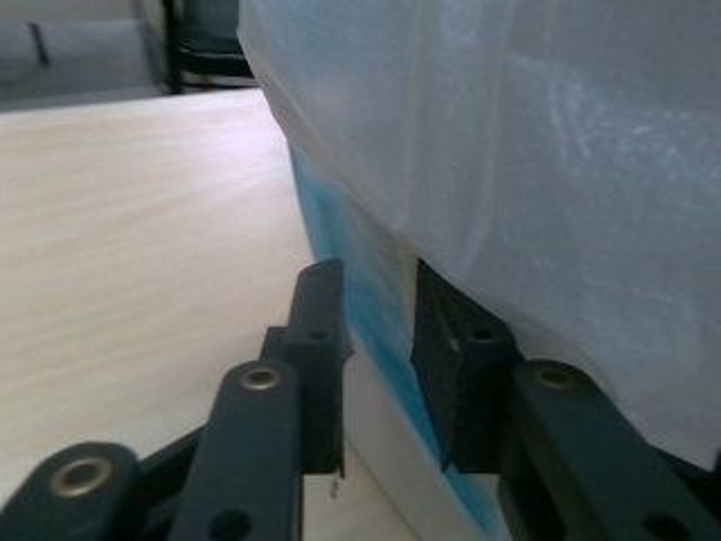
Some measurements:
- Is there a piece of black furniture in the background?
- Yes, at the top left.
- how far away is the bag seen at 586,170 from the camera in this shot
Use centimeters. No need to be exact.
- Around 7 cm
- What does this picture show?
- A black two-jawed gripper is next to a translucent whitish plastic sheet or bag and something blue and white, above a light wood-grain table.
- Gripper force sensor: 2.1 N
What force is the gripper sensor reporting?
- 2.1 N
